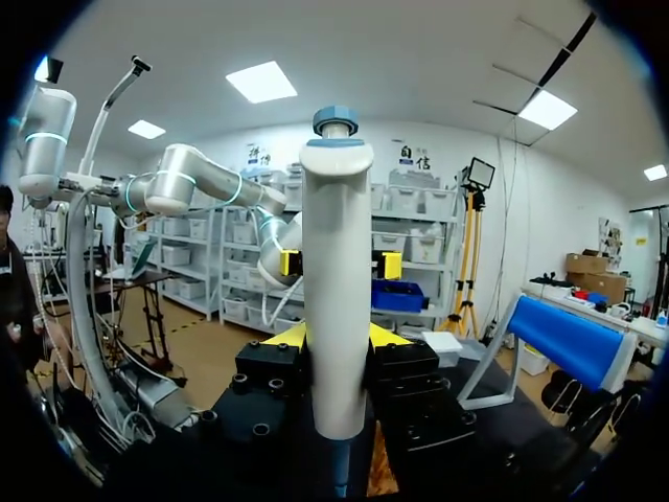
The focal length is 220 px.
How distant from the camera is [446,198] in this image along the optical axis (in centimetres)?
173.3

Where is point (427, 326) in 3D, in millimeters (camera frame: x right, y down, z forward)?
(957, 896, 2149)

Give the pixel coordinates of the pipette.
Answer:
(338,293)

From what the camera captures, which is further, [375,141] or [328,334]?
[375,141]

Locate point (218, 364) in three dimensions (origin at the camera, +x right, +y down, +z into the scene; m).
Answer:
(-0.988, 0.988, 1.422)

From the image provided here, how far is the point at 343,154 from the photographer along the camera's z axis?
0.067 m

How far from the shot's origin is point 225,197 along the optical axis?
613 millimetres

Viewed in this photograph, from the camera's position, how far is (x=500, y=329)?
314 mm

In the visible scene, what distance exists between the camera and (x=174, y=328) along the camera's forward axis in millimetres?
1762

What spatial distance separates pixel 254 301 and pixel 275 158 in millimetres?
1799

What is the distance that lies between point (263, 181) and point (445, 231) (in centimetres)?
194.1

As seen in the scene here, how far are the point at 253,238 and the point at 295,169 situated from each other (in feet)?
2.717

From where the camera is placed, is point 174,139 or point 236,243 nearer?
point 236,243

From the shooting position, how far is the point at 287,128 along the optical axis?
262.6 centimetres

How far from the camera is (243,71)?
1.470 metres

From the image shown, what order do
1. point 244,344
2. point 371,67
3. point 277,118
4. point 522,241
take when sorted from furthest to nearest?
point 277,118
point 522,241
point 244,344
point 371,67

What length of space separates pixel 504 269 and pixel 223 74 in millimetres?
3756

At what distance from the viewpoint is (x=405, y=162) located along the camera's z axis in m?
2.330
